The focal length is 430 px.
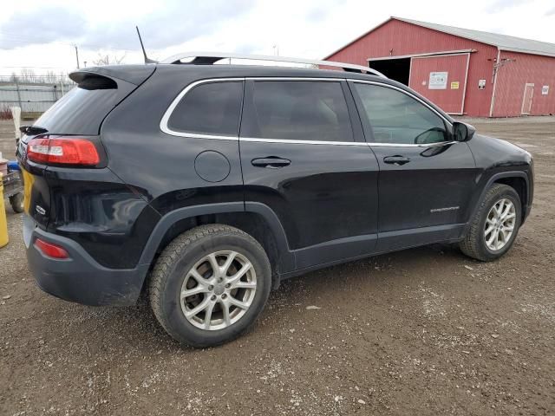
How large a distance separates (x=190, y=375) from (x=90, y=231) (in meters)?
1.03

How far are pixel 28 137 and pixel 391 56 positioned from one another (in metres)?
31.7

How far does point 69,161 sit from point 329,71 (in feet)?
6.49

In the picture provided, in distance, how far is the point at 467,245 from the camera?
4.14 metres

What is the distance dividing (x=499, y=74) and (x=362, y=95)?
26.5 meters

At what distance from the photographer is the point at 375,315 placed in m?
3.24

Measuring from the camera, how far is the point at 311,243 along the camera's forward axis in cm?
312

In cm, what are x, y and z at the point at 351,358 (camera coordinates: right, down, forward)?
(47, 95, 272)

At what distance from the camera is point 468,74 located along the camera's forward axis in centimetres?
2662

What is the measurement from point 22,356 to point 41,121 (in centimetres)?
153

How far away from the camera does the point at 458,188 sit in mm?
3816

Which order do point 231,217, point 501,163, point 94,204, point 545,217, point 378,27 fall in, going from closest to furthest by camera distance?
point 94,204
point 231,217
point 501,163
point 545,217
point 378,27

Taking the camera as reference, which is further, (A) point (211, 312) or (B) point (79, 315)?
(B) point (79, 315)

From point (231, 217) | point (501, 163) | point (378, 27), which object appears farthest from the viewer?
point (378, 27)

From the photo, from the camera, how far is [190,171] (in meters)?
2.56

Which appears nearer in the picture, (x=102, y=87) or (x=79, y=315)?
(x=102, y=87)

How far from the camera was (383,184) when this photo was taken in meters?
3.34

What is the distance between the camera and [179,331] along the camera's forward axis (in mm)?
2656

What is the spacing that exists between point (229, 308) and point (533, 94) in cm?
3261

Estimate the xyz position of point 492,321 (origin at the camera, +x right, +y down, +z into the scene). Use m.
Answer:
(1.58, 0.83, 3.15)

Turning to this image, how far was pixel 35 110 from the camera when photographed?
2978 cm

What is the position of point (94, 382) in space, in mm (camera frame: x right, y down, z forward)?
(-1063, 1017, 2498)
